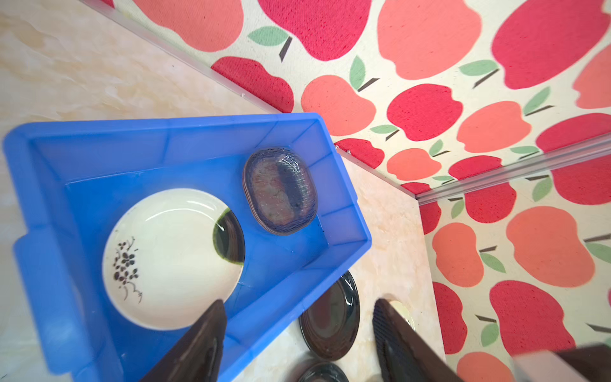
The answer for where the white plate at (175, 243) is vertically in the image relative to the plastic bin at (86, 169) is down.
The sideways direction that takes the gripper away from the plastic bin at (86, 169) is right.
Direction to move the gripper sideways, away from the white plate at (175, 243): right.
